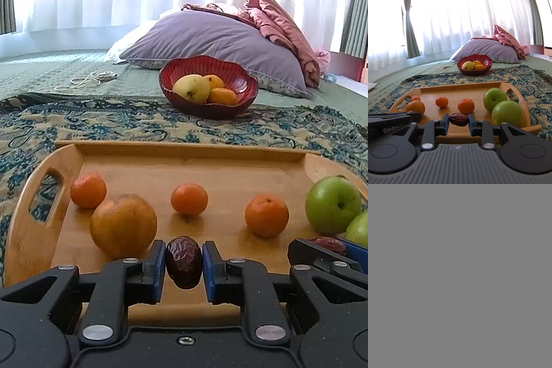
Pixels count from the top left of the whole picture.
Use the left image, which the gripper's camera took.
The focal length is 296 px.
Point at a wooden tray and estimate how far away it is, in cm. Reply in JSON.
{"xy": [188, 164], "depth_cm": 36.9}
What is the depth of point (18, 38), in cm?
144.6
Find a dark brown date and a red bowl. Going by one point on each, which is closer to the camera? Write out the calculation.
Dark brown date: pixel (184, 261), depth ≈ 13.7 cm
Red bowl: pixel (243, 85), depth ≈ 64.2 cm
Comparison: 13.7 < 64.2
Answer: dark brown date
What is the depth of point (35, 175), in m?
0.255
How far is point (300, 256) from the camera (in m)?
0.168
